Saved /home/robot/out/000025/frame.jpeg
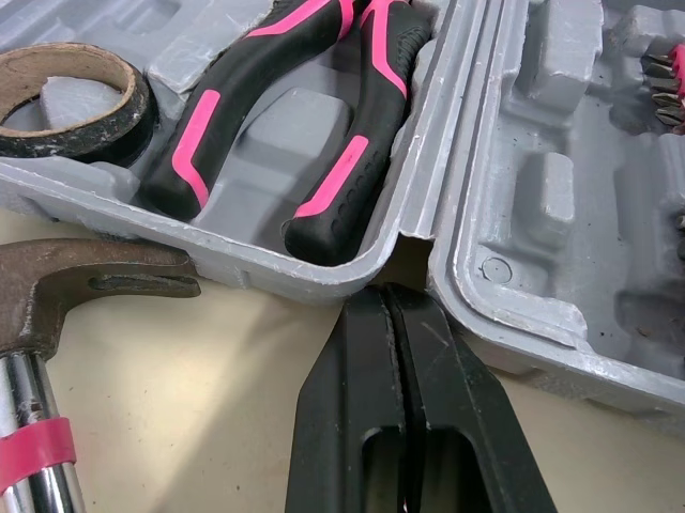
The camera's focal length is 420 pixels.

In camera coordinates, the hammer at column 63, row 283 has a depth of 3 inches.
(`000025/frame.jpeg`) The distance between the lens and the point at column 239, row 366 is 4 inches.
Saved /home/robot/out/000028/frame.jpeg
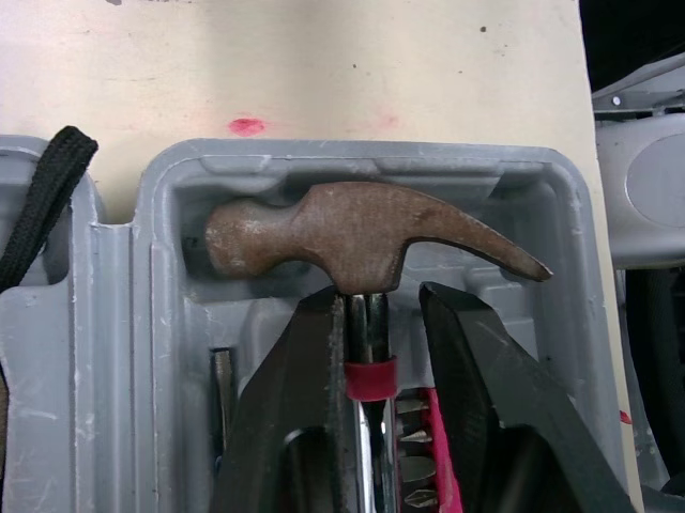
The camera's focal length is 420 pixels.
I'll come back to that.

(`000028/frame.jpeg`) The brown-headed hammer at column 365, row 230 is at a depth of 4 inches.
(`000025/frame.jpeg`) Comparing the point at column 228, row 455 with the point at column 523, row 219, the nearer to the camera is the point at column 228, row 455.
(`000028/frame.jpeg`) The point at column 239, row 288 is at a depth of 4 inches.
